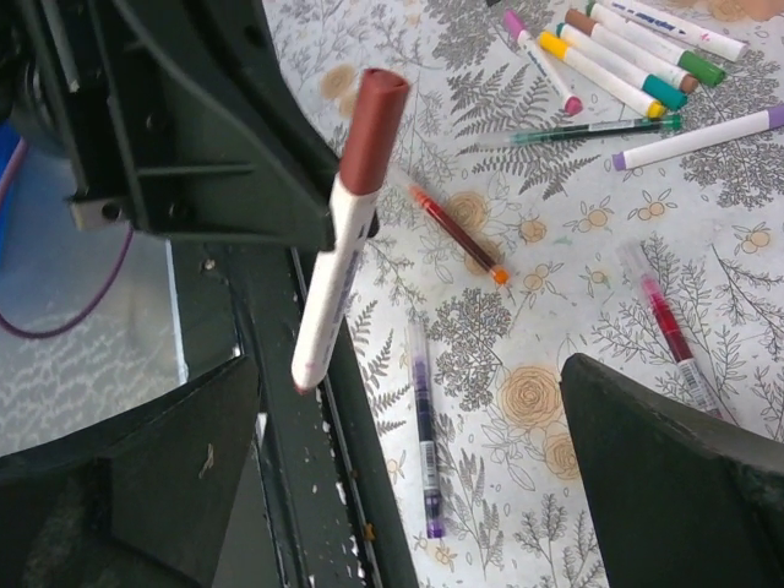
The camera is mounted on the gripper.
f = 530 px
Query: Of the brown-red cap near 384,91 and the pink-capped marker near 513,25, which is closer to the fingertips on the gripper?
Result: The brown-red cap.
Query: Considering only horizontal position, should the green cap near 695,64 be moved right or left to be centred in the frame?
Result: Left.
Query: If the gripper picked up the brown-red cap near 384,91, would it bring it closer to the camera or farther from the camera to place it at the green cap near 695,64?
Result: Farther.
